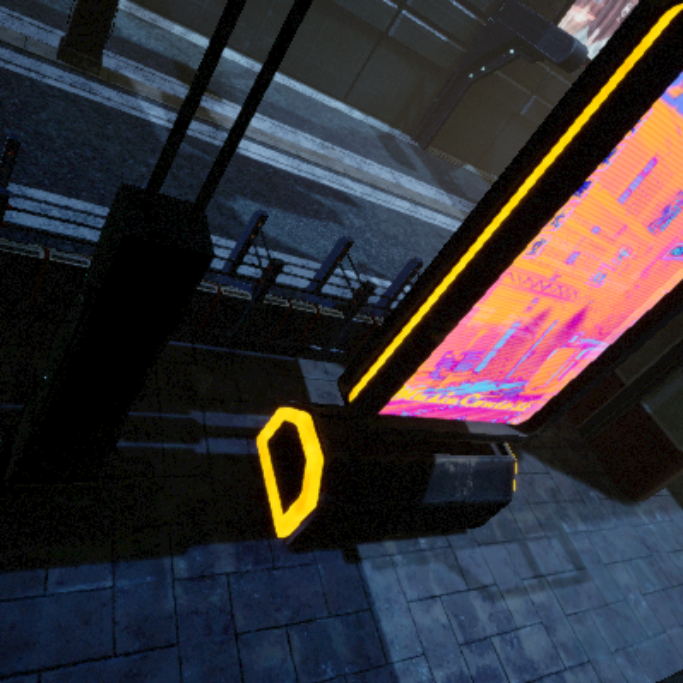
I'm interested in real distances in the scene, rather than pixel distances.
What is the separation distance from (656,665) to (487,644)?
2484 millimetres

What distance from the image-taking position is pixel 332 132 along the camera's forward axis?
13324 mm

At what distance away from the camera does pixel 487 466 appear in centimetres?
564

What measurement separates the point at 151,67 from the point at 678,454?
11243 mm

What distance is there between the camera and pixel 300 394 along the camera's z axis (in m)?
6.34

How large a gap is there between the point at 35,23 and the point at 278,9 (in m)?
6.41

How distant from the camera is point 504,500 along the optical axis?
5819mm

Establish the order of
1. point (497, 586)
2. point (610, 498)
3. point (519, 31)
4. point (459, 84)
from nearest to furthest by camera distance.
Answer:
point (497, 586)
point (610, 498)
point (519, 31)
point (459, 84)

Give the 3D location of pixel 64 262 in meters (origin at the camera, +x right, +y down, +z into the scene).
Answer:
(-2.38, -0.71, 4.78)

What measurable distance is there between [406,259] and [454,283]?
688 cm

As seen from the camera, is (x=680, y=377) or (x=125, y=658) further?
(x=680, y=377)

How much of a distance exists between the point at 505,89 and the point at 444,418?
50.8 feet

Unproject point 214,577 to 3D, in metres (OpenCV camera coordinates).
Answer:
(-0.95, 1.76, 4.52)

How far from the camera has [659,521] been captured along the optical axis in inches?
340

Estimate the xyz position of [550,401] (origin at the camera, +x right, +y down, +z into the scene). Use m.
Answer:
(2.08, 0.56, 5.46)

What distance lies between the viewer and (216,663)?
13.6 ft

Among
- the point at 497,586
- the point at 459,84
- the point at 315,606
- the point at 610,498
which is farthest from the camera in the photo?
the point at 459,84

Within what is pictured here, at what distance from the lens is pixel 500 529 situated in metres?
6.59

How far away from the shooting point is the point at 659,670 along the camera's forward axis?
21.1ft

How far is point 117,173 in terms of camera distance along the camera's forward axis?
7341mm

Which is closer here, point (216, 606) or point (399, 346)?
point (399, 346)

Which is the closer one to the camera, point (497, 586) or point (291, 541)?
point (291, 541)

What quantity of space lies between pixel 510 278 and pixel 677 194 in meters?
16.6
